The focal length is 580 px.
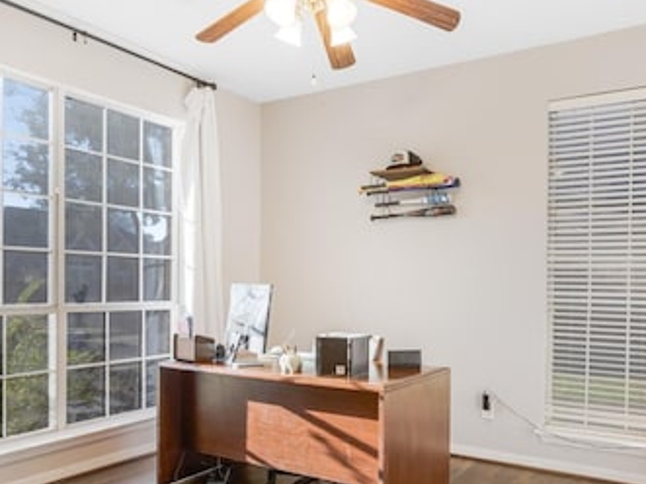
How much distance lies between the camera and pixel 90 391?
13.2ft

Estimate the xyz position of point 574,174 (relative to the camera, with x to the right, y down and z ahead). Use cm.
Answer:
(167, -44, 368)

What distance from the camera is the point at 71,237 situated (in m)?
3.98

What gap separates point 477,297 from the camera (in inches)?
157

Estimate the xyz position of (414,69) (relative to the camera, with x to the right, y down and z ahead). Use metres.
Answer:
(0.71, -1.28, 4.39)

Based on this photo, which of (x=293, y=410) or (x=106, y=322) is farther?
(x=106, y=322)

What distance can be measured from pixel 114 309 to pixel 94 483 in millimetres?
1160

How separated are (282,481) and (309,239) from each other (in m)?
2.09

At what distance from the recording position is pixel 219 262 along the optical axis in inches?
186

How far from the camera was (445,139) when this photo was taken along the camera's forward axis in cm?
424

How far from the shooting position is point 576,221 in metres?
3.64

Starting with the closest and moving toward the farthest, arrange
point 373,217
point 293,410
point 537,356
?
point 293,410 → point 537,356 → point 373,217

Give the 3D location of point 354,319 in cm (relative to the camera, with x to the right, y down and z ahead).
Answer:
(27, 64, 463)

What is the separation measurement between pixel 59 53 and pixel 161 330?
198 cm

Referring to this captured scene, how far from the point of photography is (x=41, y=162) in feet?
12.8

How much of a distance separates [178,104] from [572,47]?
9.44 ft

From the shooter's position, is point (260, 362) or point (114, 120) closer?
point (260, 362)

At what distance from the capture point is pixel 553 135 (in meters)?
3.78

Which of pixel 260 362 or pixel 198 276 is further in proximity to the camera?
pixel 198 276

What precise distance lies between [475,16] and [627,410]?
8.52 feet

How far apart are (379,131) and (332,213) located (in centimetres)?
77

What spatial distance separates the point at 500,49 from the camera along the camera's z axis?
394 centimetres

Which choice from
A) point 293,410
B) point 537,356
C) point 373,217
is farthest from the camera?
point 373,217
